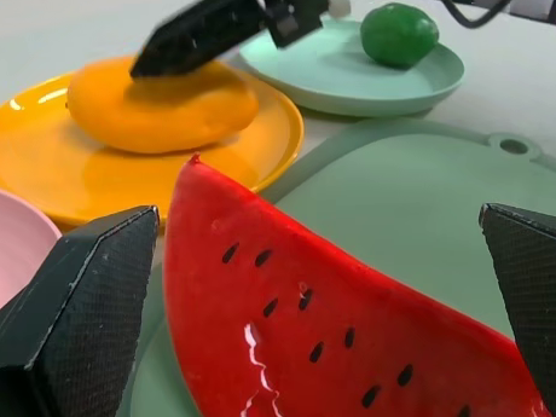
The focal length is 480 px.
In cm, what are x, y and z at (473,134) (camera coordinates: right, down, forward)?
(14.2, -5.4, 34.4)

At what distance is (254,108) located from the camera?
0.308m

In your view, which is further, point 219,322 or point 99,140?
point 99,140

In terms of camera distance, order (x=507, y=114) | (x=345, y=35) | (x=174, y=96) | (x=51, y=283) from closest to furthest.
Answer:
1. (x=51, y=283)
2. (x=174, y=96)
3. (x=507, y=114)
4. (x=345, y=35)

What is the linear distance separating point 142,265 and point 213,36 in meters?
0.177

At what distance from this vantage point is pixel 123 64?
28.3cm

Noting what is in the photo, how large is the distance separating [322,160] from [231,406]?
18.4 centimetres

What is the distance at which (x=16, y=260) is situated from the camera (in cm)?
21.2

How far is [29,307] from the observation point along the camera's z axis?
63 millimetres

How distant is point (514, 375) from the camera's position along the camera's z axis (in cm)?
10.2

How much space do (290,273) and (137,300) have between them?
0.059 m

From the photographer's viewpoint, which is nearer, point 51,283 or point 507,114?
point 51,283

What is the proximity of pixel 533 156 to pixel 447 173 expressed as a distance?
0.229 feet

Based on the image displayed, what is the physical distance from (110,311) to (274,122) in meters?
0.258

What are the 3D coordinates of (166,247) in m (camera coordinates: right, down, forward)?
(-0.040, 0.014, 0.173)

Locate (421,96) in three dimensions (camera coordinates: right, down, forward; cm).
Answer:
(10.5, -8.2, 34.5)

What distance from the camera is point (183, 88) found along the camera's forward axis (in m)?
0.283

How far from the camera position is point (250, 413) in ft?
0.479

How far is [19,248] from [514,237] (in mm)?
205

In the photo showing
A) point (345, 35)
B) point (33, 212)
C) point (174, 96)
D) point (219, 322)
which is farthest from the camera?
point (345, 35)

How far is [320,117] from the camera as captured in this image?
1.156ft

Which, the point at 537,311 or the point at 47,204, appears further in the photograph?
the point at 47,204

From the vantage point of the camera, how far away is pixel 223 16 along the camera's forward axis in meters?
0.235
